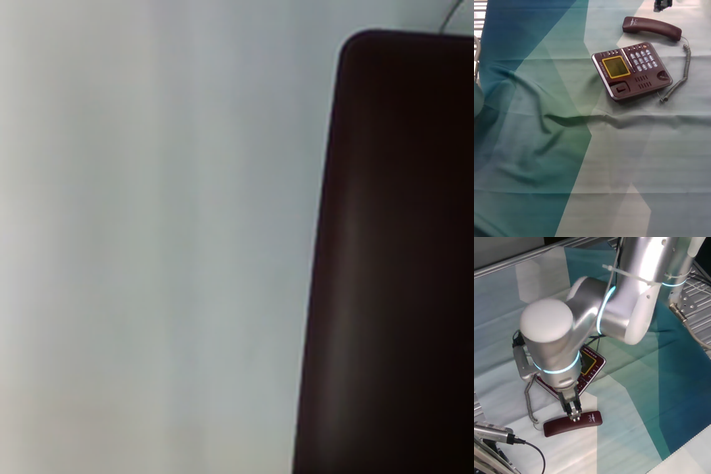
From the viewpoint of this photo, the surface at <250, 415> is 312 mm away.
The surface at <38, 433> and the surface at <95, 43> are 108 mm apart.
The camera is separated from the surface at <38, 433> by 321 mm.
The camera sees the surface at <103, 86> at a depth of 321 mm.
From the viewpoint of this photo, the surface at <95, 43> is 322 mm away.
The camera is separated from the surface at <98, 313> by 319 mm.
